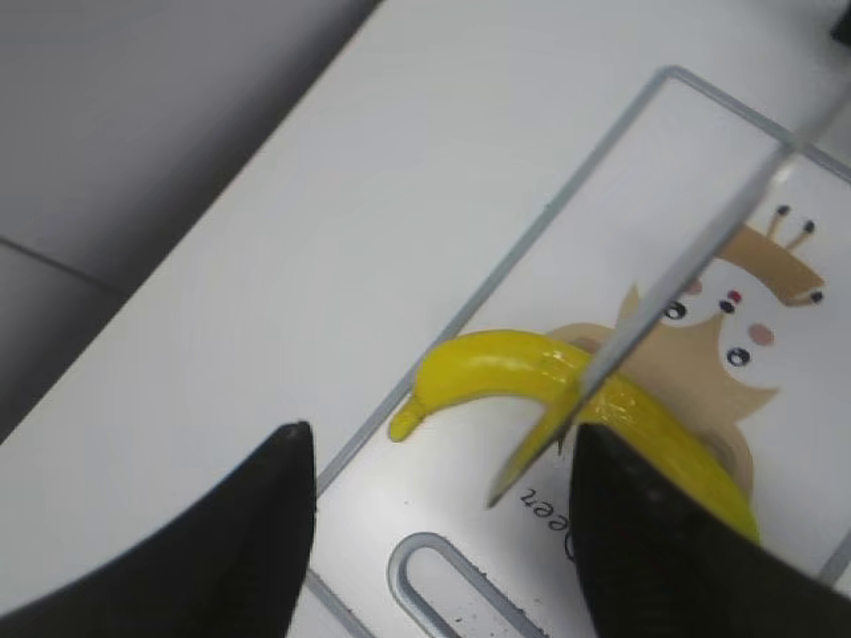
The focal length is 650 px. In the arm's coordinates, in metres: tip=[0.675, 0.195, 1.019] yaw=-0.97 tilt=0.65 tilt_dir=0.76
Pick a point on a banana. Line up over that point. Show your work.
Banana: at (495, 362)
Where the gripper would land: (484, 483)
Gap right in the image ~ 0.007 m
Gap up in the image ~ 0.060 m
Image right, in the arm's axes = (cos(yaw), sin(yaw)) = (cos(-0.97), sin(-0.97)) = (0.565, -0.825)
Image up, in the arm's axes = (-sin(yaw), cos(yaw)) = (0.825, 0.565)
Move = gap right * image right + gap up * image up = 0.007 * (0.565, -0.825) + 0.060 * (0.825, 0.565) = (0.053, 0.028) m
Goal = tip + move = (0.675, 0.195) + (0.053, 0.028) = (0.728, 0.223) m
Distance to move = sqrt(0.053**2 + 0.028**2) = 0.060 m
Already lined up (within 0.02 m)? 0.060 >= 0.02, so no
